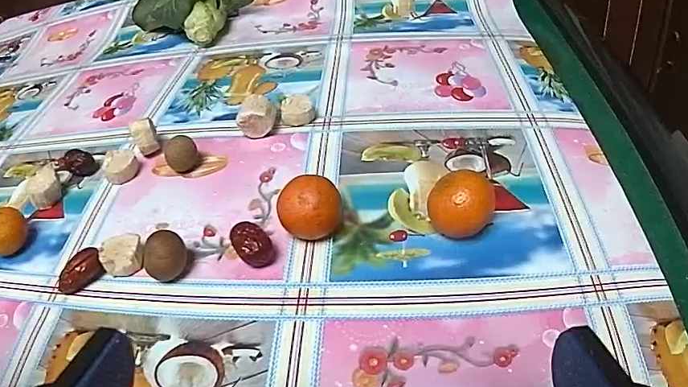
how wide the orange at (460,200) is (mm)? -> 34 mm
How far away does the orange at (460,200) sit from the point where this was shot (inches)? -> 9.4 in
